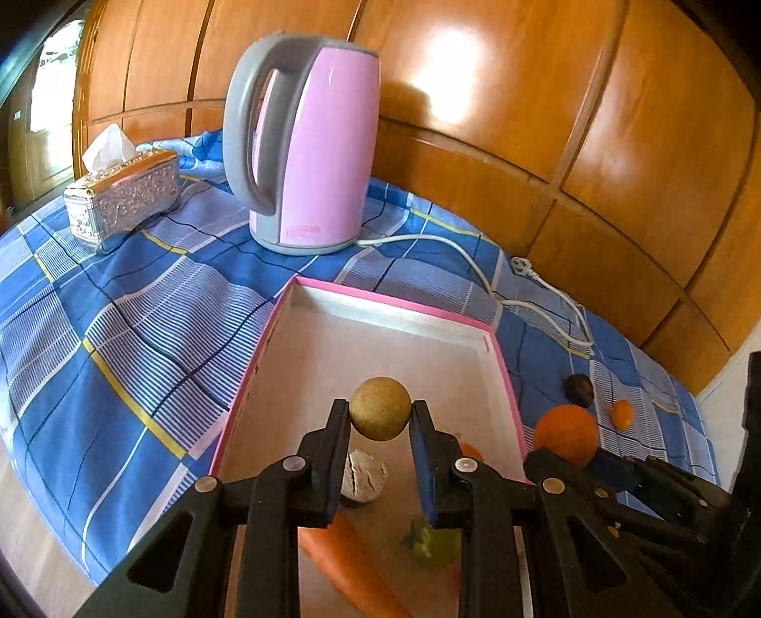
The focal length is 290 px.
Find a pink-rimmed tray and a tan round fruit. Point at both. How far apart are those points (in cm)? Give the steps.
Pink-rimmed tray: at (381, 297), depth ≈ 25.1 cm
Tan round fruit: at (381, 408), depth ≈ 10.7 cm
Offset in the image plane ≈ 5.7 cm
Depth offset = 25.1 - 10.7 = 14.4 cm
Straight-line distance = √(offset in the image plane² + depth offset²) = √(5.7² + 14.4²) = 15.5 cm
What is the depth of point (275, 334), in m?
0.21
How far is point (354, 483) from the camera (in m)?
0.14
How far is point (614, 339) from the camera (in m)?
0.40
